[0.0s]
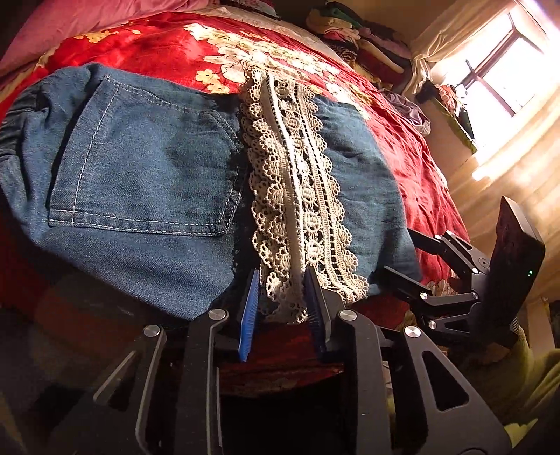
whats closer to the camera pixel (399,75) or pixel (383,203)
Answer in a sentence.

It's pixel (383,203).

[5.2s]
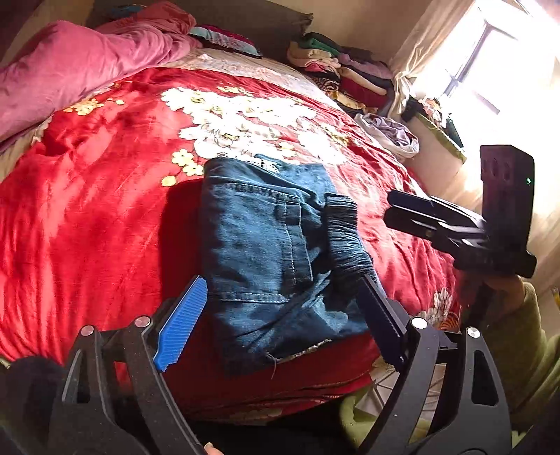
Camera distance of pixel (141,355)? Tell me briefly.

Roughly 5.1 cm.

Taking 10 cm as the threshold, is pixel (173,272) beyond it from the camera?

yes

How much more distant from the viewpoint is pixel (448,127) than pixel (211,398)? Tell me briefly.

By about 130.4 cm.

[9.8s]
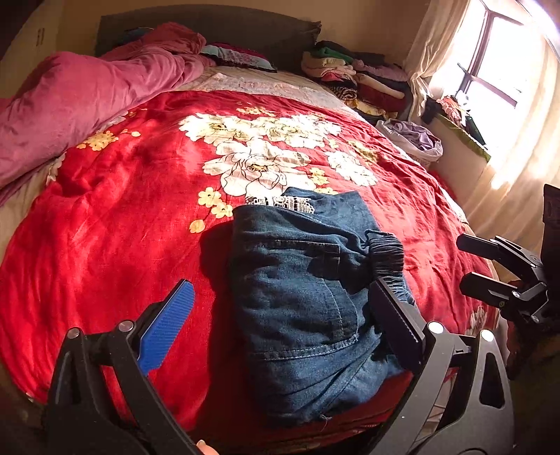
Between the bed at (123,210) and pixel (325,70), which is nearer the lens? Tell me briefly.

The bed at (123,210), I think.

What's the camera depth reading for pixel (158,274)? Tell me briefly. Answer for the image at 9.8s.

About 16.6 cm from the camera.

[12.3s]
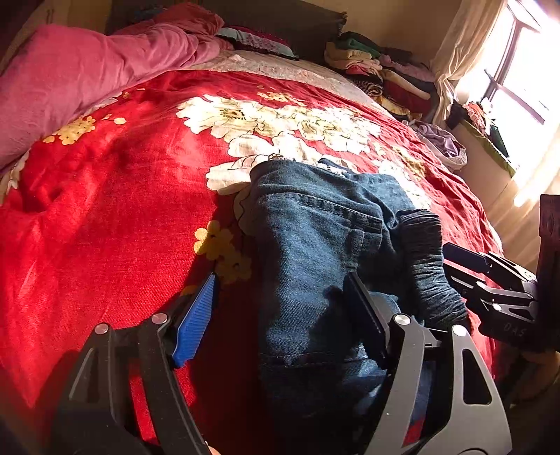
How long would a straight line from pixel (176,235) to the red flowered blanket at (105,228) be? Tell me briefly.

About 6.1 cm apart.

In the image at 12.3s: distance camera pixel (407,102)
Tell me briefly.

132.6 cm or so.

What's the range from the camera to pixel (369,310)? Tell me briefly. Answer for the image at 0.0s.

Around 17.1 cm.

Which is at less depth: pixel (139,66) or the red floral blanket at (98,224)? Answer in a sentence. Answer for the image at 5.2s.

Pretty sure it's the red floral blanket at (98,224).

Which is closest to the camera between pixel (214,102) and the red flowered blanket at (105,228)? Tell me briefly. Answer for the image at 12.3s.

Closer: the red flowered blanket at (105,228)

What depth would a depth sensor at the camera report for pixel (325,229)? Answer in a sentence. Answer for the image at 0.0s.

The camera is 14.3 cm from pixel (325,229).

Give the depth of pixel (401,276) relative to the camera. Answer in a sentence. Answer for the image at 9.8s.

It's about 16.8 cm away.

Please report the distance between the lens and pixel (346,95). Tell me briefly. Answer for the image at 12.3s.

Estimated at 70.6 cm.

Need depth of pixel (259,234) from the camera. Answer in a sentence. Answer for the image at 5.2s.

Pixel (259,234) sits about 17.1 cm away.

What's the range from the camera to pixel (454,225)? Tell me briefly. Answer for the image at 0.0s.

34.7 cm or so.

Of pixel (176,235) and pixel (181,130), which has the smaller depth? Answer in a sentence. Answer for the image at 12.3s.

Pixel (176,235) is closer.

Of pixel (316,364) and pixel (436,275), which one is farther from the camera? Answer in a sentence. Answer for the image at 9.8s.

Pixel (436,275) lies farther out.

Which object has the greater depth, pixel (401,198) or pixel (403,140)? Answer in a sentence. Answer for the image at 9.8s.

Pixel (403,140) is further away.

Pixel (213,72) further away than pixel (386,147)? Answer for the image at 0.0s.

no

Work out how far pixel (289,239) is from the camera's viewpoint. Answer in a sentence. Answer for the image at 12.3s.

Pixel (289,239) sits about 11.0 cm away.

